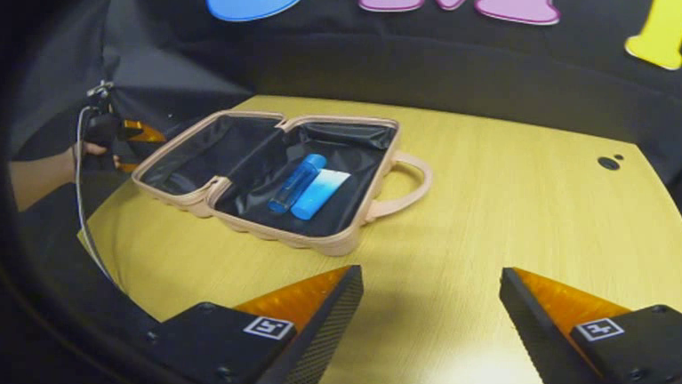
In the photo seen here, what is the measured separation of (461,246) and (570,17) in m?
0.506

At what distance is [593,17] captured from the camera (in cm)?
19.4

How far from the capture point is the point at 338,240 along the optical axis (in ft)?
1.009

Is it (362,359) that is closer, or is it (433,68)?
(362,359)

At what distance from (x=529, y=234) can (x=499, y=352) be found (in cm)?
19.9

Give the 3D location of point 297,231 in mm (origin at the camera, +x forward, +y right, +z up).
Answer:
(372, -64, -62)

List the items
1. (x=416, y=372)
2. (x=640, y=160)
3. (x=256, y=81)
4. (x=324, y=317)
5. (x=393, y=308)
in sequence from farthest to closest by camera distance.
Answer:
(x=256, y=81)
(x=640, y=160)
(x=393, y=308)
(x=416, y=372)
(x=324, y=317)

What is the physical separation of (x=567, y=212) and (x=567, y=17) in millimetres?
416

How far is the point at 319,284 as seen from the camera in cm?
13.3

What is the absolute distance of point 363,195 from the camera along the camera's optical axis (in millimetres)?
401

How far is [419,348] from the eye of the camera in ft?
0.730

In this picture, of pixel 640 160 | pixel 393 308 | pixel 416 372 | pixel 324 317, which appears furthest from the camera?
pixel 640 160

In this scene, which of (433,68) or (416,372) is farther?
(433,68)

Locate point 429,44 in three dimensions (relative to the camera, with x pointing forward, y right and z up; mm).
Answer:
(439, 153, 338)

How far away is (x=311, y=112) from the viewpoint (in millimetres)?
660

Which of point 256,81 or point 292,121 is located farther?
point 256,81

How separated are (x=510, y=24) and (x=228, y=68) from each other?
2.504 ft

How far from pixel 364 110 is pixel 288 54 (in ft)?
0.901

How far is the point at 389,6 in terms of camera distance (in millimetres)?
392

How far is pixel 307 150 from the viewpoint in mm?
522

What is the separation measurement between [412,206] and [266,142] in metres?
0.280

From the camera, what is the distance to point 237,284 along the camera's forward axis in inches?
12.80

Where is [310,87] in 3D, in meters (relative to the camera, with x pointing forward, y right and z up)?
(0.683, -0.101, 0.316)
